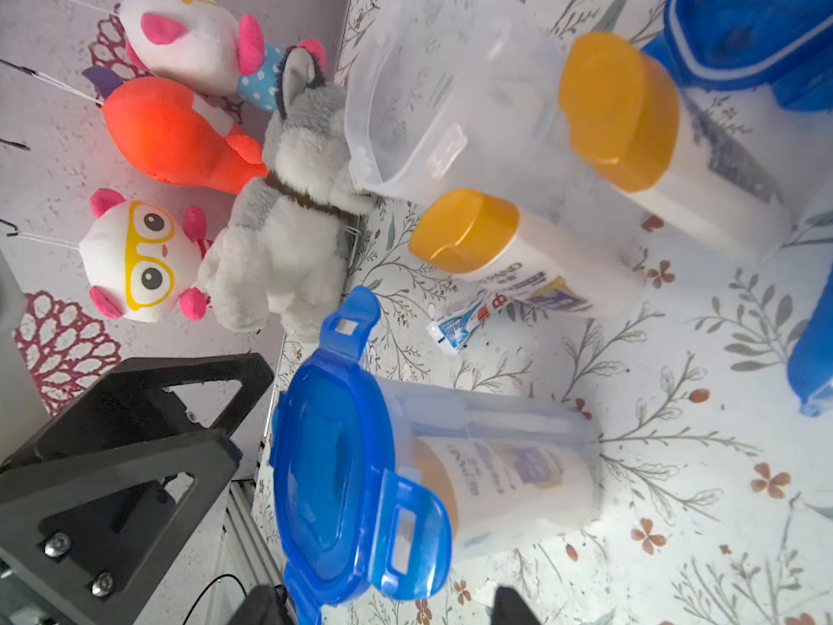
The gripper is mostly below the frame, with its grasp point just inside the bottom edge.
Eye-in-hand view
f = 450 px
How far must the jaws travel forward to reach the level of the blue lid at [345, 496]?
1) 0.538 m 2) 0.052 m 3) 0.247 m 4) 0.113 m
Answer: 2
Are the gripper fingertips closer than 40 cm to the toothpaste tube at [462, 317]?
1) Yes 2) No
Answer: 1
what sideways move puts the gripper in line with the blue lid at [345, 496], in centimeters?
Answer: Left: 1.3 cm
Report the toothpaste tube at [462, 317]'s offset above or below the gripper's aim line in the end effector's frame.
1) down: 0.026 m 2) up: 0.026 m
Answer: 1
